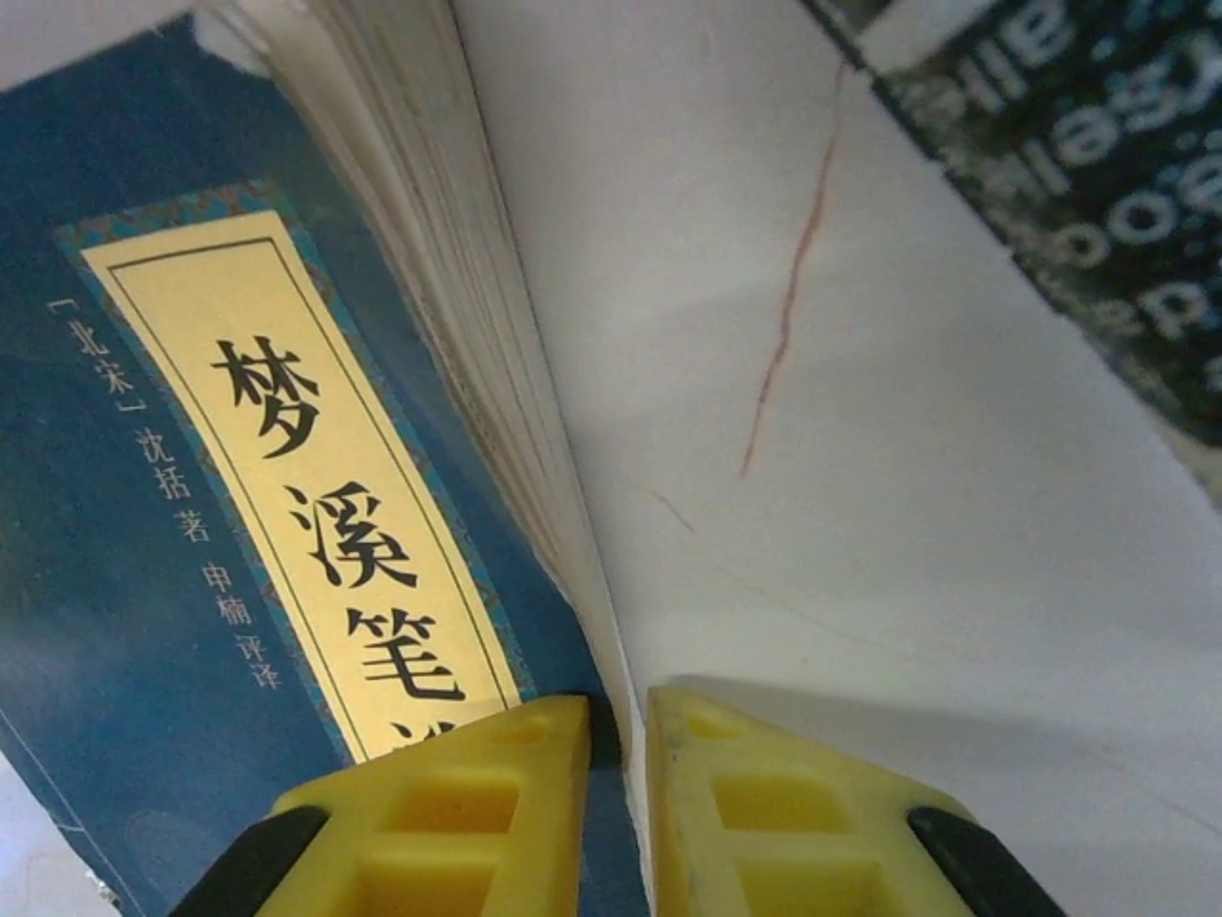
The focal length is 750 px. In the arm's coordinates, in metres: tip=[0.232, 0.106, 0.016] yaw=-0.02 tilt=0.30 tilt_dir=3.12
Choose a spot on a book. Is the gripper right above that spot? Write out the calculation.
Book: pixel (287, 497)
Spot straight below the gripper: (618, 726)
Gap right in the picture ≈ -0.038 m
Gap up in the picture ≈ 0.030 m
Picture right, in the arm's axes = (cos(yaw), sin(yaw)) = (cos(-0.02), sin(-0.02)) = (1.000, -0.020)
Picture up, in the arm's axes = (-sin(yaw), cos(yaw)) = (0.020, 1.000)
Move = gap right × picture right + gap up × picture up = -0.038 × (1.000, -0.020) + 0.030 × (0.020, 1.000) = (-0.037, 0.031) m
Target = tip + move = (0.232, 0.106) + (-0.037, 0.031) = (0.195, 0.137) m
Length of the move = √((-0.037)² + 0.031²) = 0.048 m
Lined up (within 0.02 m)? 0.048 ≥ 0.02, so no
